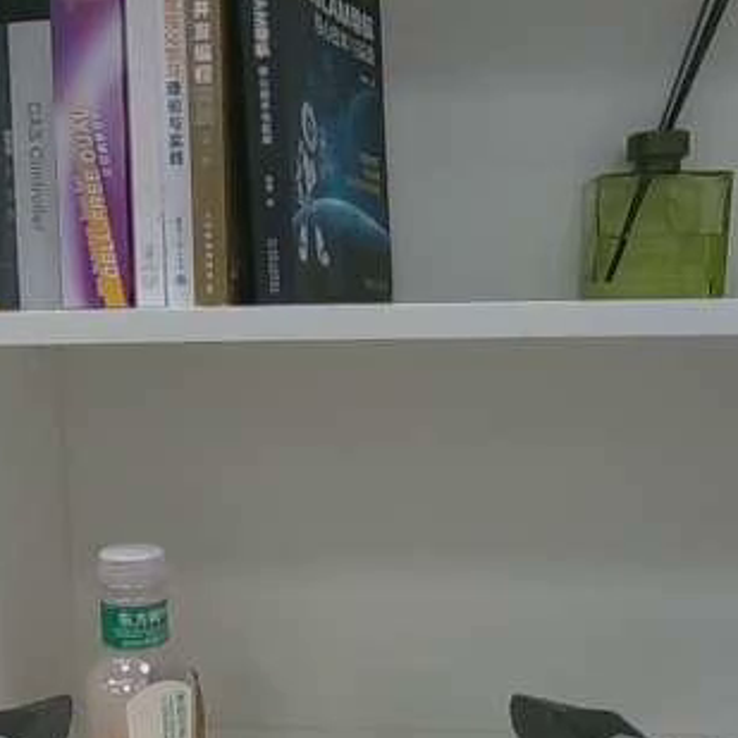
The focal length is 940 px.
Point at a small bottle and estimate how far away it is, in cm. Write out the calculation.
Pixel: (667, 251)
Edges: (588, 211), (728, 219)
Size in the image = sqrt((728 - 588)**2 + (219 - 211)**2) = 140 px
Actual size ~ 9.5 cm
Depth = focal length * actual size / size in the image = 940 * 9.5 / 140 = 63.8 cm
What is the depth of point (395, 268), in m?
0.705
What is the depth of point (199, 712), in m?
0.548
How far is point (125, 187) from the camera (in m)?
0.548
